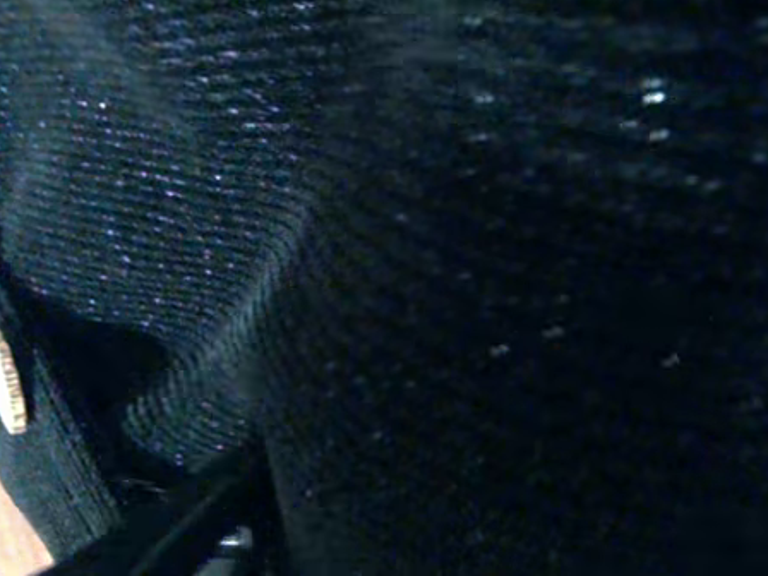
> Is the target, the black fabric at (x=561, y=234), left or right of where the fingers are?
Right, as far as I can tell.
